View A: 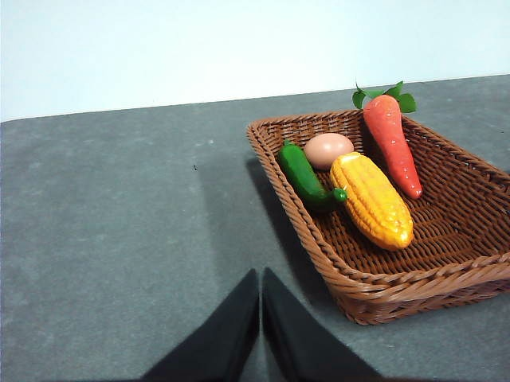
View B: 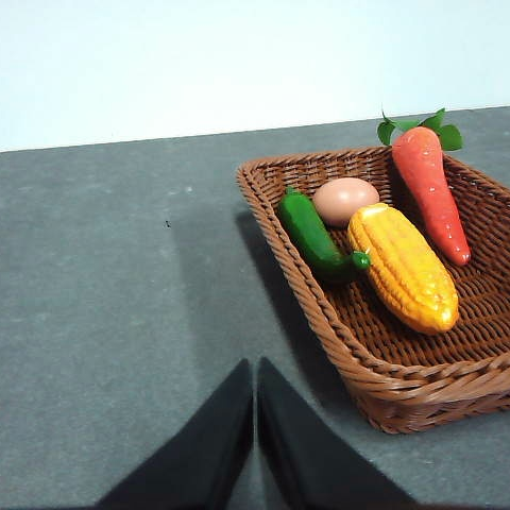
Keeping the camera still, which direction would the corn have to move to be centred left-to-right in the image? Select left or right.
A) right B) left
B
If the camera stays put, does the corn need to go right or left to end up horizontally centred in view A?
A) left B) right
A
